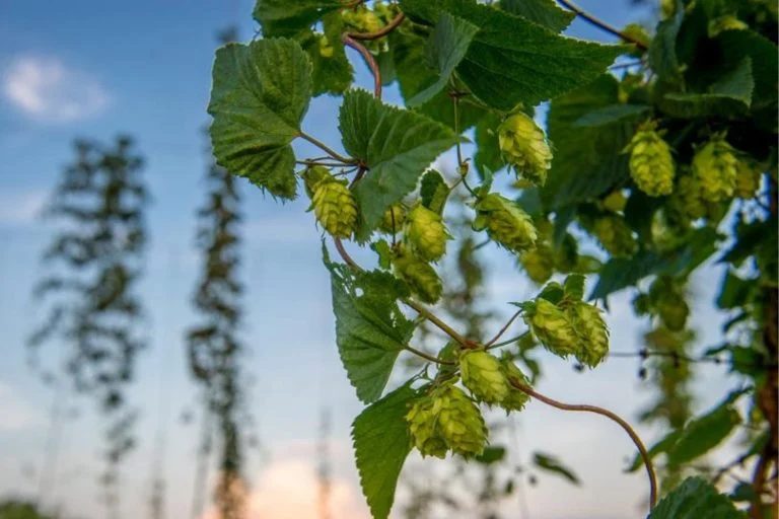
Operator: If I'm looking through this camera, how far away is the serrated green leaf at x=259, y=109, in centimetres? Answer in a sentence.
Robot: The depth is 71.1 centimeters.
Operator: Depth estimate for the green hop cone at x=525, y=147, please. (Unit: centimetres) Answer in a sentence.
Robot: It's 71.7 centimeters away.
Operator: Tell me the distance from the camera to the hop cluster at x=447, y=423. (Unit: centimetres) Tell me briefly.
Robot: About 67.5 centimeters.
